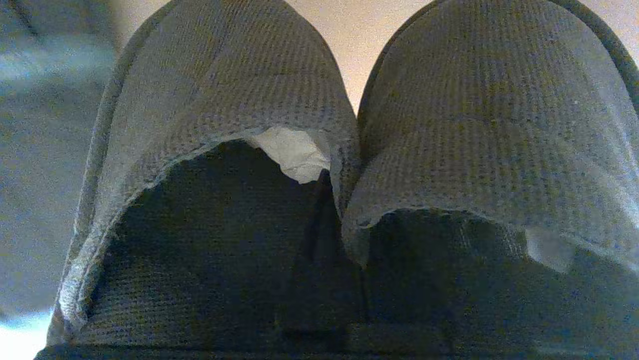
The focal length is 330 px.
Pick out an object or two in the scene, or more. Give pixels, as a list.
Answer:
- slippers (349, 165)

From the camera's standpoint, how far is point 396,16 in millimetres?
319
